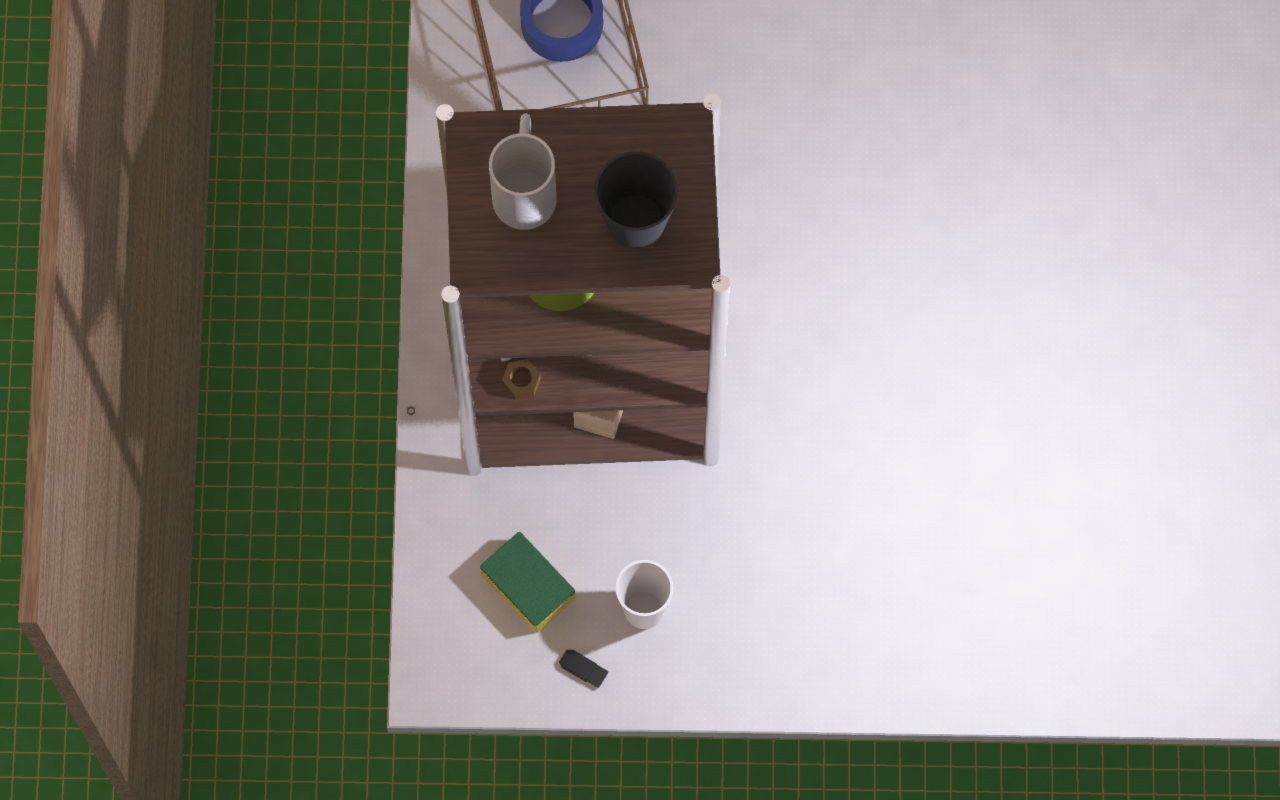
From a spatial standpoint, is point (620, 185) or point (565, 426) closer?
point (620, 185)

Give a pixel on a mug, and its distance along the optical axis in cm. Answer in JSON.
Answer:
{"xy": [523, 179], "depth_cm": 468.5}

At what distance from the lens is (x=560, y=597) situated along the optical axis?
5232mm

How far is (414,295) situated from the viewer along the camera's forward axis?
17.637 feet

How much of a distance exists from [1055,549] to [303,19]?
5.578 feet

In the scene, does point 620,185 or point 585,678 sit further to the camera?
point 585,678

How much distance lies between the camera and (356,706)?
20.309ft

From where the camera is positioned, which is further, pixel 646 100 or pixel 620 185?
pixel 646 100

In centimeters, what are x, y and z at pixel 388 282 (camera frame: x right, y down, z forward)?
(-35.8, -16.7, 636.1)

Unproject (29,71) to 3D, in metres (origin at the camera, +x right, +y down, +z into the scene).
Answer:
(-0.881, -0.474, 6.450)

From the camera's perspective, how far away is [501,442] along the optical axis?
530.9 centimetres

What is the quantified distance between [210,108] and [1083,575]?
1.728 m

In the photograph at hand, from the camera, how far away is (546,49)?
213.69 inches

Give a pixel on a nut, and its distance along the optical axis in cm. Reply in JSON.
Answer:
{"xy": [521, 368], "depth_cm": 508.7}

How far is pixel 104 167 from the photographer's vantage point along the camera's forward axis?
17.082 feet

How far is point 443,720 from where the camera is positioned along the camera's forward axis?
17.162 feet

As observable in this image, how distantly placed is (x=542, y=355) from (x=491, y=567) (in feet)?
1.450

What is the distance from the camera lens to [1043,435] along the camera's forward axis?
209.73 inches

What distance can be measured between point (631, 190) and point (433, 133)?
0.810 metres
